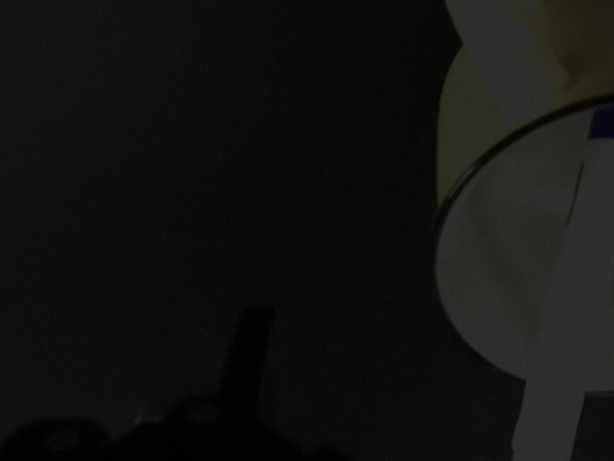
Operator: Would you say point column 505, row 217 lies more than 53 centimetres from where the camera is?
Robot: No.
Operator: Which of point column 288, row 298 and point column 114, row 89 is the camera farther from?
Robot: Point column 288, row 298.
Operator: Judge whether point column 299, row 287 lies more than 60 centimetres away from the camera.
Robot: No.
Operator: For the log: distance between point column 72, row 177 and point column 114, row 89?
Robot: 4.5 centimetres.
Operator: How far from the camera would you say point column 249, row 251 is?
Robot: 32.5 centimetres.
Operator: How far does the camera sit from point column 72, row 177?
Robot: 31.1 centimetres.
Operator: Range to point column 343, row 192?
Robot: 30.2 centimetres.
